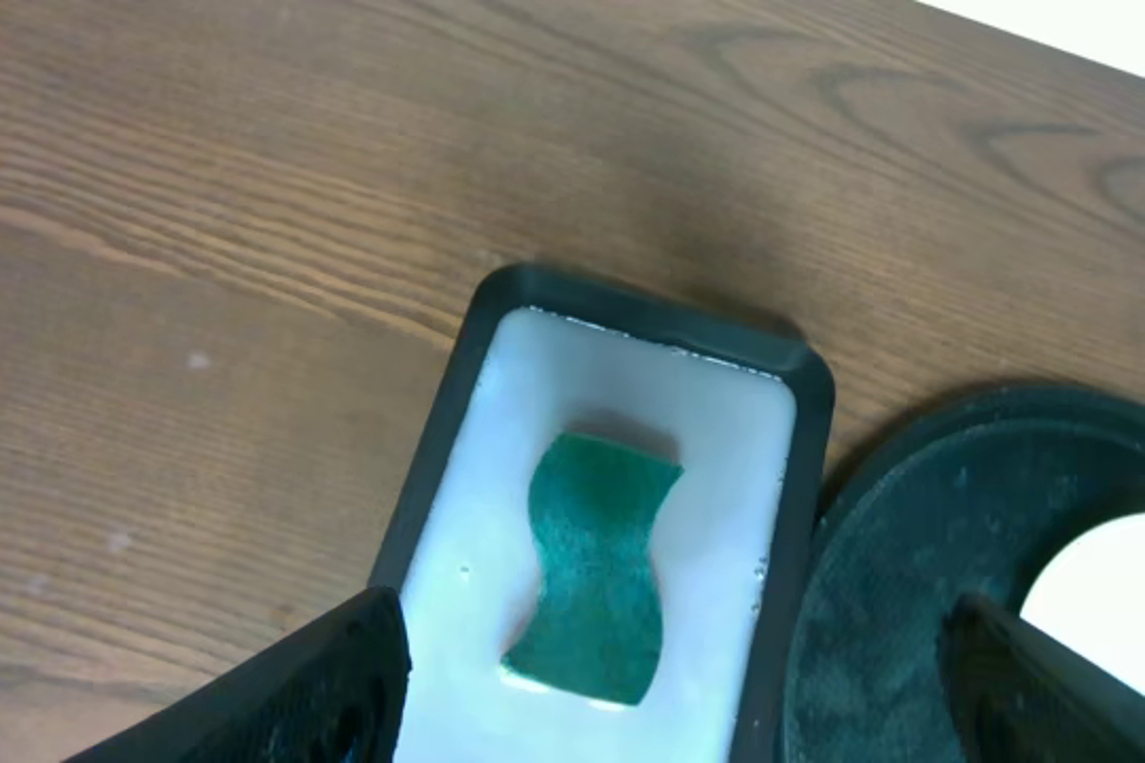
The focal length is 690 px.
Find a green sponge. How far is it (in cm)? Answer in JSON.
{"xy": [588, 649], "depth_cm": 30.6}
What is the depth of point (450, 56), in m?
0.42
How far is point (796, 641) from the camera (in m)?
0.33
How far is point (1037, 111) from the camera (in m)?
0.48
